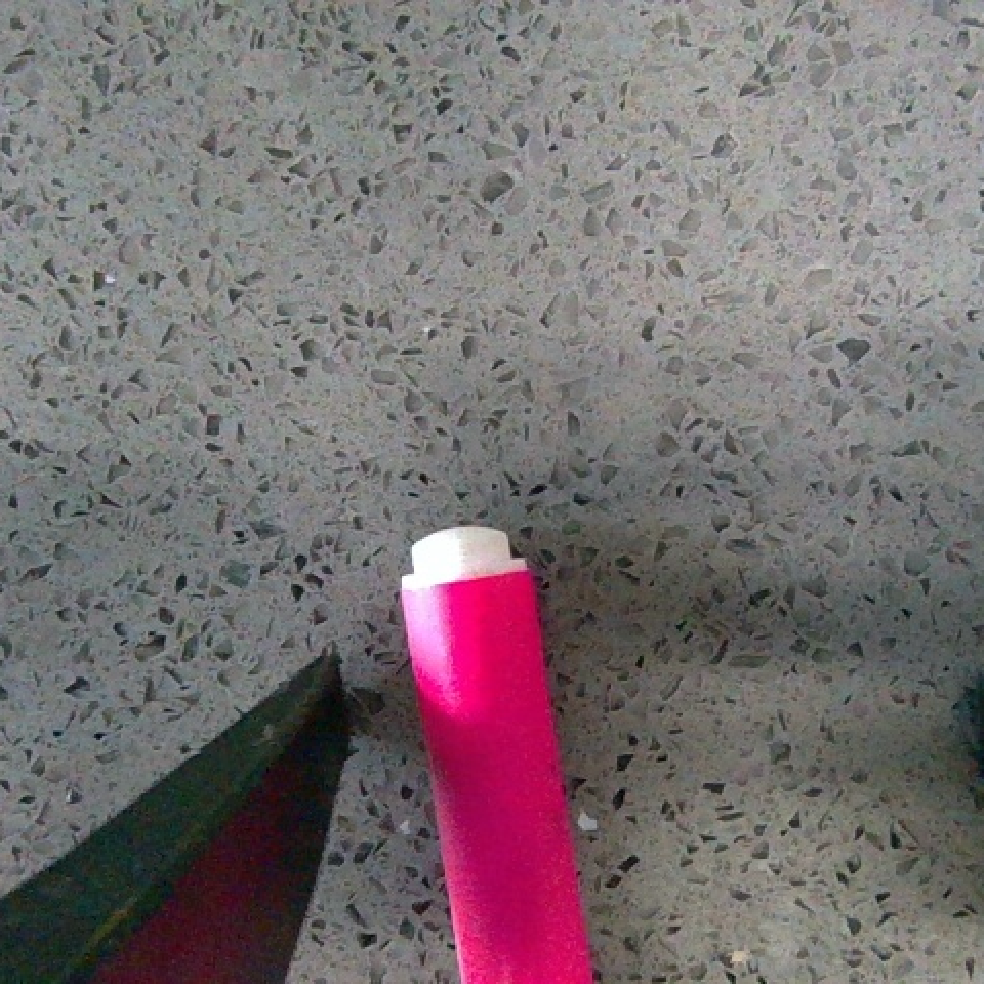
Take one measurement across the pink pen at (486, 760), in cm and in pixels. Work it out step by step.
Physical span ≈ 1.3 cm
Edge pixels: (433, 768), (557, 750)
Span in the image = √((557 - 433)² + (768 - 750)²) = 125 px
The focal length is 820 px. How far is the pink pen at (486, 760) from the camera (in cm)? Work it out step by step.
Depth = focal length · physical span / span in the image = 820 · 1.3 / 125 = 8.5 cm
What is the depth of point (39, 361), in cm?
9.9
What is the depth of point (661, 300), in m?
0.097
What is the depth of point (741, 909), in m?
0.094
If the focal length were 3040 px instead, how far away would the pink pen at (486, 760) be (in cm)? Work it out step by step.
Depth = focal length · physical span / span in the image = 3040 · 1.3 / 125 = 31.6 cm
